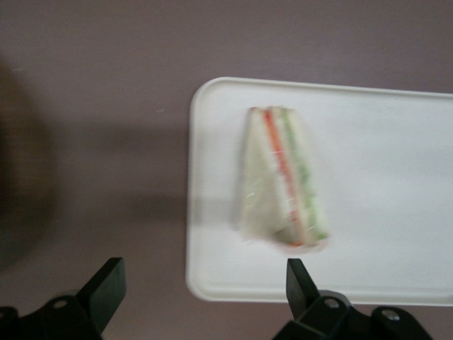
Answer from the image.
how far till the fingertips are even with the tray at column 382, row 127 That'd be 16.4 cm.
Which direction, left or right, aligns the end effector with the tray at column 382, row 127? I'm going with right.
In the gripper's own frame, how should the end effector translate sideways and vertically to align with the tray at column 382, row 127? Move the gripper 19.0 cm to the right and 7.9 cm up.
